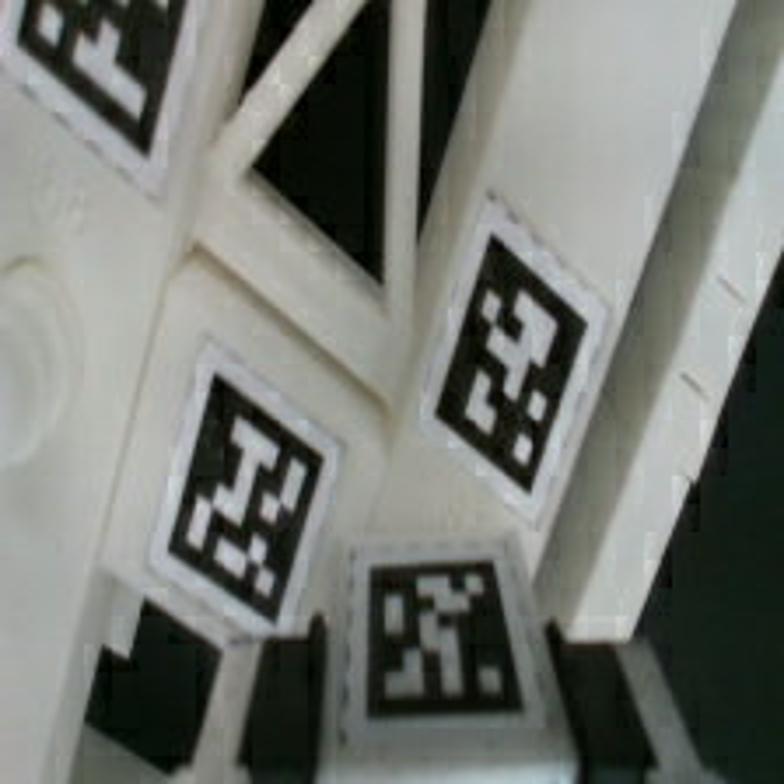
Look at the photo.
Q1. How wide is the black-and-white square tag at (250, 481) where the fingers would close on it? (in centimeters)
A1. about 2.6 centimetres

